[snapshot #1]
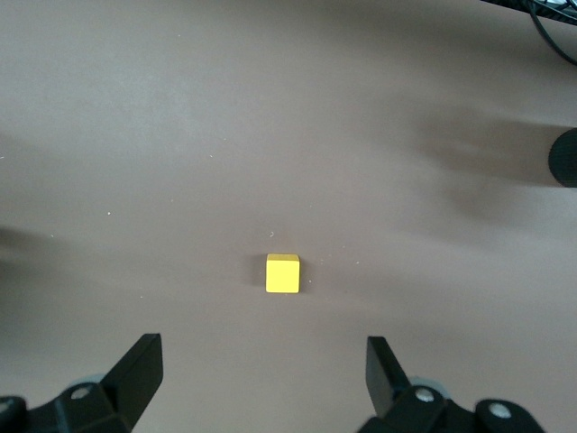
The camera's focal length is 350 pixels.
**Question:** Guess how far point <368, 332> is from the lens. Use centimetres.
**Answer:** 58.9 cm.

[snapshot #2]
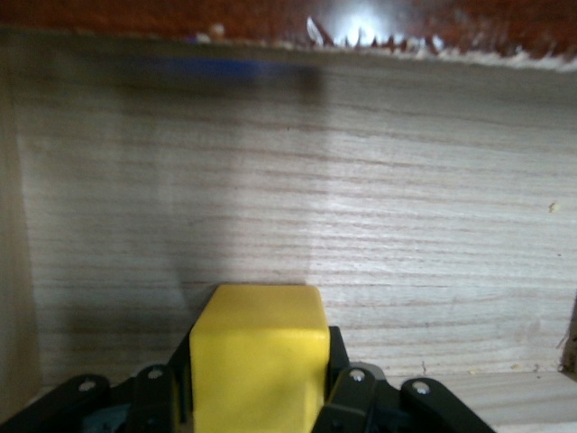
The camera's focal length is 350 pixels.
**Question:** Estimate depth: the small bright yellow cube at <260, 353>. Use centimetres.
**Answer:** 12.4 cm.

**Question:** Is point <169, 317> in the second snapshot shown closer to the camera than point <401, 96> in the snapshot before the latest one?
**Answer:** Yes.

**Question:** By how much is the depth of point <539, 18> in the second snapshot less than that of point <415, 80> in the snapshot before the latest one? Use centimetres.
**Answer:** 46.1 cm.

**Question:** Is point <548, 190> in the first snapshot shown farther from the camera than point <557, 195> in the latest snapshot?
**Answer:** Yes.

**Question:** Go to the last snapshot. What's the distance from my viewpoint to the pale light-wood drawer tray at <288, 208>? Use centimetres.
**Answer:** 17.1 cm.

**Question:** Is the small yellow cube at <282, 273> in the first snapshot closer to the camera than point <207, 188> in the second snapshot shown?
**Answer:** No.

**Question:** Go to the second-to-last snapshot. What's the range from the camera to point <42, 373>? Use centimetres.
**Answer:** 59.8 cm.

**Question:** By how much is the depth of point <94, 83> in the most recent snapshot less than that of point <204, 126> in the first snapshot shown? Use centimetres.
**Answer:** 40.4 cm.

